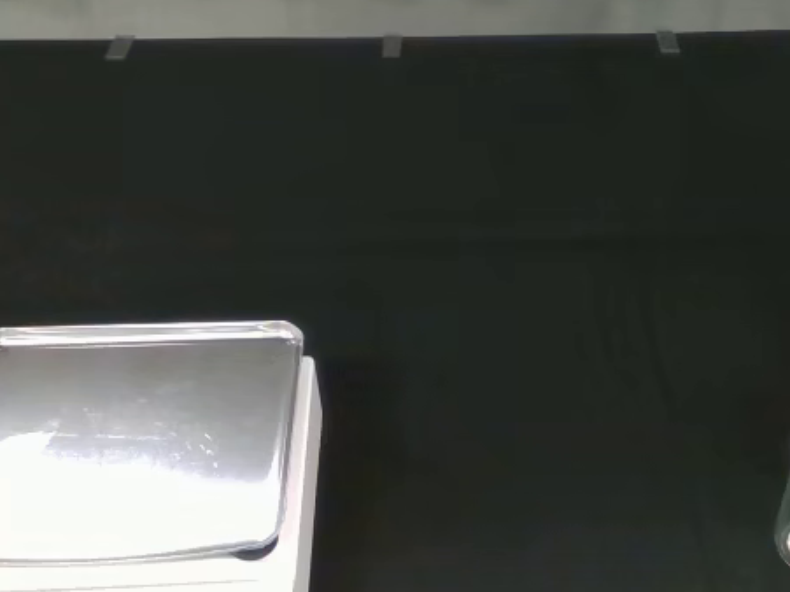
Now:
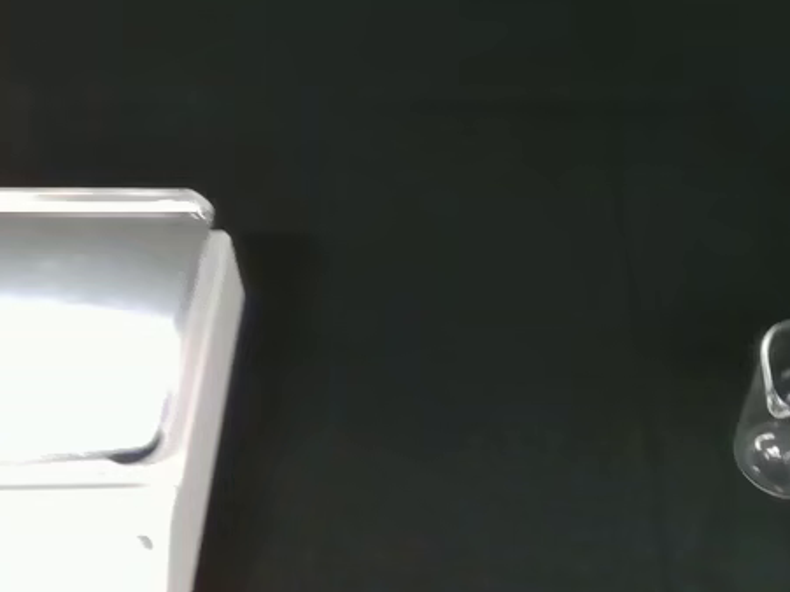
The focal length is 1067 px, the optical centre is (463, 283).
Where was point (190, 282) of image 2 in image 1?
[289, 401]
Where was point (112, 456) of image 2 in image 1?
[235, 555]
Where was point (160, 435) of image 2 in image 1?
[278, 531]
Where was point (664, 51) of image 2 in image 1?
[675, 188]
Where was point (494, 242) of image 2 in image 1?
[541, 360]
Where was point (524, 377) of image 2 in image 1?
[580, 480]
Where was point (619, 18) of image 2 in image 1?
[631, 160]
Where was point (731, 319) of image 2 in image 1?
[759, 424]
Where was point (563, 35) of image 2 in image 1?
[583, 176]
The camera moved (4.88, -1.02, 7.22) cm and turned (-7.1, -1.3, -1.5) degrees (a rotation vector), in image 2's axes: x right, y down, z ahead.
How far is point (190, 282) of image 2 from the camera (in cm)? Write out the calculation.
Match in image 1: (289, 401)
Lens distortion: small
Corrected for the turn = (289, 401) rotated by (7.1, 1.3, 1.5) degrees = (313, 264)
Shift in x = 313 - 190 = 123 px
Pixels from centre = 313 - 463 = -150 px
Depth = (focal length × move right - pixels from centre × move ahead) / shift = (1067 × 4.88 - (-150) × 7.22) / 123 = (5206.96 - (-1083)) / 123 = 6289.96 / 123 = 51.1 cm
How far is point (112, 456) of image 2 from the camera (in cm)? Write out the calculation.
Match in image 1: (235, 555)
Lens distortion: small
Corrected for the turn = (235, 555) rotated by (7.1, 1.3, 1.5) degrees = (260, 411)
Shift in x = 260 - 112 = 148 px
Pixels from centre = 260 - 463 = -203 px
Depth = (focal length × move right - pixels from centre × move ahead) / shift = (1067 × 4.88 - (-203) × 7.22) / 148 = (5206.96 - (-1465.66)) / 148 = 6672.62 / 148 = 45.1 cm
